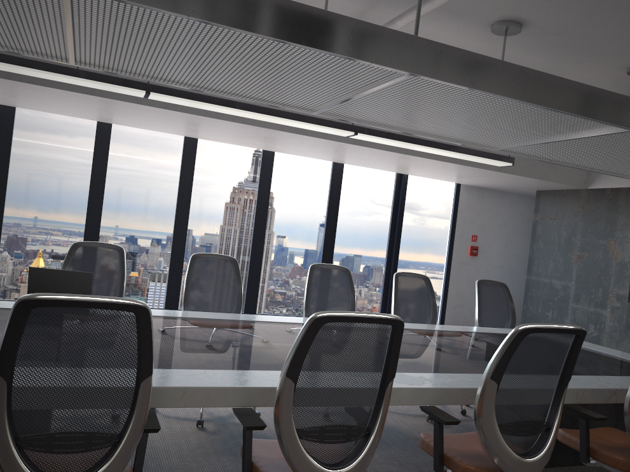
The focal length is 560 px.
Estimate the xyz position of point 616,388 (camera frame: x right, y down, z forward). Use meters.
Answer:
(1.72, 0.87, 3.21)

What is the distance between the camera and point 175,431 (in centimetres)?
378

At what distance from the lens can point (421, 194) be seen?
9357 mm

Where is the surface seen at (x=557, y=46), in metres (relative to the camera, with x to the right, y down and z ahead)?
(2.17, -1.70, 5.05)

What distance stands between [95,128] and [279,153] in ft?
8.47

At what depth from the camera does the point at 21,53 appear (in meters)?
3.39

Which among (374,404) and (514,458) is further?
(514,458)

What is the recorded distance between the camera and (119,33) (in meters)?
2.85

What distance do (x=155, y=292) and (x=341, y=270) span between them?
372 cm

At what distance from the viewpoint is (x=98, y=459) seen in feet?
6.24

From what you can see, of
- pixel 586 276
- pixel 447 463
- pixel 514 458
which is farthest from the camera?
pixel 586 276

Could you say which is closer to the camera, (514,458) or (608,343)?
(514,458)

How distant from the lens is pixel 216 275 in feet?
15.0

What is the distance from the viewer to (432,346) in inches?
153

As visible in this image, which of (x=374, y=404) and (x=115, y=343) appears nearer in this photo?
(x=115, y=343)

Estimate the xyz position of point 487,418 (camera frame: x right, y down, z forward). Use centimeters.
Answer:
(76, 80, 247)

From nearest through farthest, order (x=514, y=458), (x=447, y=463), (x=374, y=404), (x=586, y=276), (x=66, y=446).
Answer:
1. (x=66, y=446)
2. (x=374, y=404)
3. (x=514, y=458)
4. (x=447, y=463)
5. (x=586, y=276)

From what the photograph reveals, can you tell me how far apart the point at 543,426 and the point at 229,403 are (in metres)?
1.44

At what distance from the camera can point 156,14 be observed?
2.52 metres

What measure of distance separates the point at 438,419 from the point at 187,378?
46.2 inches

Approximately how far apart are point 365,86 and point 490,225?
7194 millimetres

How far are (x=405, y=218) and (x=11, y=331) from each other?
7.98 metres

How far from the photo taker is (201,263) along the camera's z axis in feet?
14.9
